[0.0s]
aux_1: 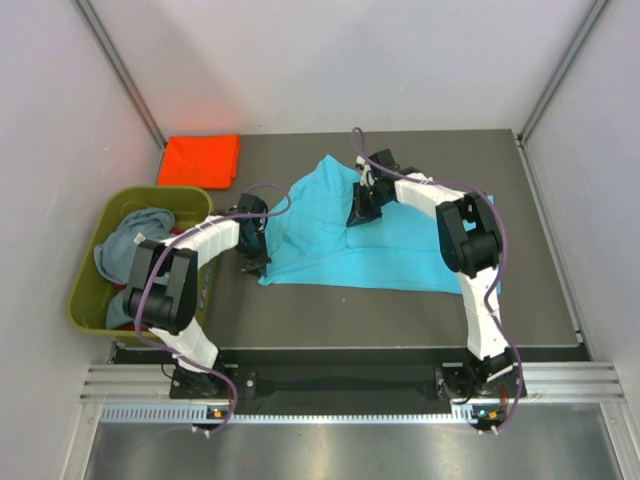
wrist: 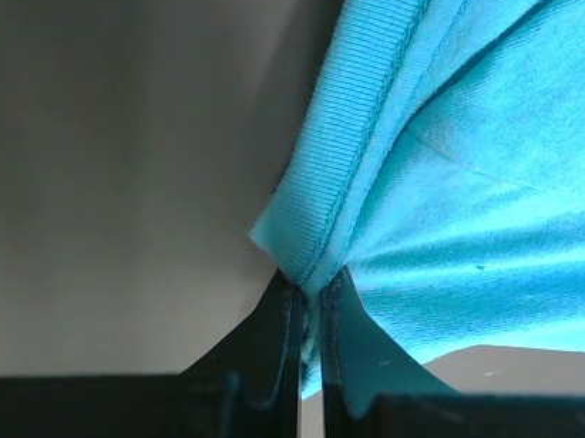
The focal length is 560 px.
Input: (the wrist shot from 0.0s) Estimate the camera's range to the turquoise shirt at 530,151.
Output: About 11.9 centimetres.
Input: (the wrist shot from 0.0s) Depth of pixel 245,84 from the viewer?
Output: About 11.3 centimetres.
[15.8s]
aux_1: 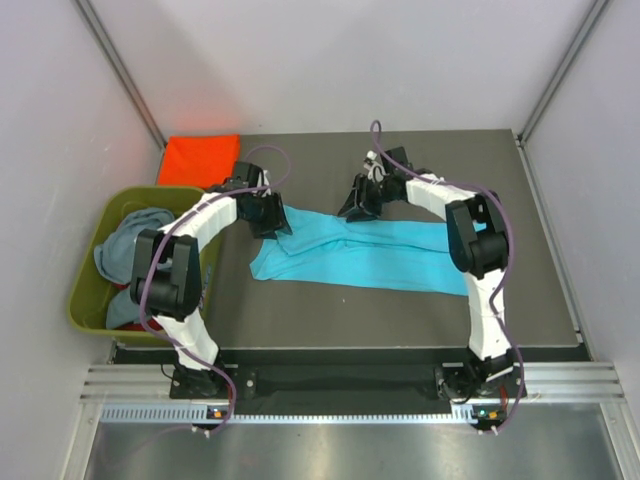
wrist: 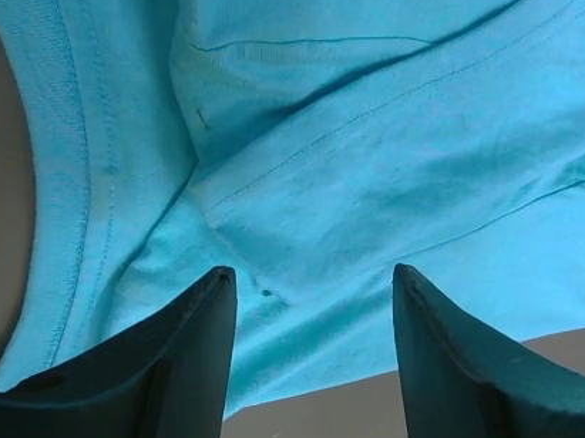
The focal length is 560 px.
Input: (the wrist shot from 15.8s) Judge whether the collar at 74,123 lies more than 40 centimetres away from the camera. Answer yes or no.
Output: No.
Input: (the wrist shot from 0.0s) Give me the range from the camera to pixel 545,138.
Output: About 11.7 centimetres.
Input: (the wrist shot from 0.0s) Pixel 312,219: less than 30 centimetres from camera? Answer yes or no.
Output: Yes.
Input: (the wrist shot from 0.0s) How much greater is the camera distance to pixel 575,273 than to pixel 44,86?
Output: About 3.6 centimetres.
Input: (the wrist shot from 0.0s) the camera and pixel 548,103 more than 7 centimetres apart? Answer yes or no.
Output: Yes.
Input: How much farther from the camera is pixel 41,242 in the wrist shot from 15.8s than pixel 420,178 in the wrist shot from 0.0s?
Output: 4.7 centimetres.
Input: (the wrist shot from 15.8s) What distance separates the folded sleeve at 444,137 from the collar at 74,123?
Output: About 12.3 centimetres.
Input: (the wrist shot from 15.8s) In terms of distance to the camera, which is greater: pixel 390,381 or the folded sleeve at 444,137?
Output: Pixel 390,381.
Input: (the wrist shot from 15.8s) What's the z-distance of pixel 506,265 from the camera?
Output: About 26.0 centimetres.
